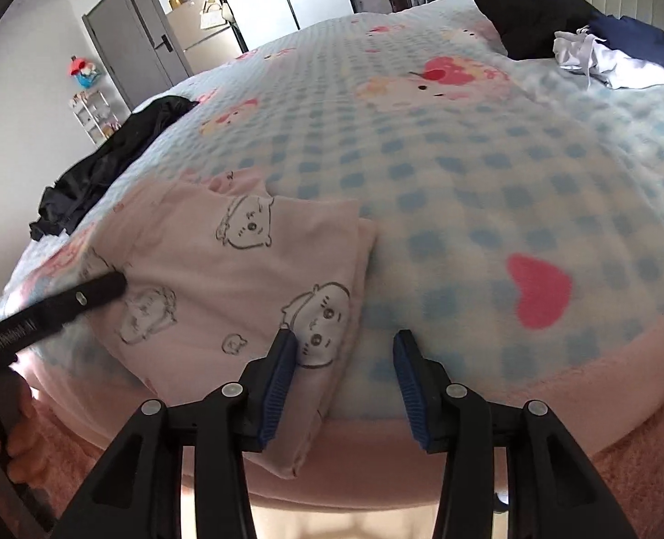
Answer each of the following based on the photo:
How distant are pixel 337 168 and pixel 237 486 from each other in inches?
7.09

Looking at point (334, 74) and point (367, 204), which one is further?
point (334, 74)

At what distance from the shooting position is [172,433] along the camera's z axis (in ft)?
0.208

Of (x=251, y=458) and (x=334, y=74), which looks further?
(x=334, y=74)

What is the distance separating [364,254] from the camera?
12.7 centimetres

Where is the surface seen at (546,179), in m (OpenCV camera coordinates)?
(0.117, -0.049, 0.116)

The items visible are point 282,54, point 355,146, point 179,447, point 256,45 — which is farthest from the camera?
point 256,45

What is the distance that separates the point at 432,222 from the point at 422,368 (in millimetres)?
72

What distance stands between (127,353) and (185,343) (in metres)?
0.045

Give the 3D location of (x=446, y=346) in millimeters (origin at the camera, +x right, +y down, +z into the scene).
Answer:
(43, 29, 97)

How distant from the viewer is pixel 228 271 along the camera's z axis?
0.135 meters

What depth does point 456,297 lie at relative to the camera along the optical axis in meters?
0.105

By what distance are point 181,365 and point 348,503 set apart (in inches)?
3.88

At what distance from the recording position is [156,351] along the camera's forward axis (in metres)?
0.123

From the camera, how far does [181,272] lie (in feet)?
0.452

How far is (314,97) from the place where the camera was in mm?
310

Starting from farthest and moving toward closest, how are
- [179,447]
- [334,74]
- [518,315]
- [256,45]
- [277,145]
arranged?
1. [256,45]
2. [334,74]
3. [277,145]
4. [518,315]
5. [179,447]

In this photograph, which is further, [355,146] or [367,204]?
[355,146]

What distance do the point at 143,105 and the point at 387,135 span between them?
1.443 meters

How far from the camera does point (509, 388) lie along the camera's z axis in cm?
8.3

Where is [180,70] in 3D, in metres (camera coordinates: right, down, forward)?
(-1.435, -1.832, 1.852)

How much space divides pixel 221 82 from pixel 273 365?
0.917 m

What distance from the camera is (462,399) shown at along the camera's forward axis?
0.070 meters
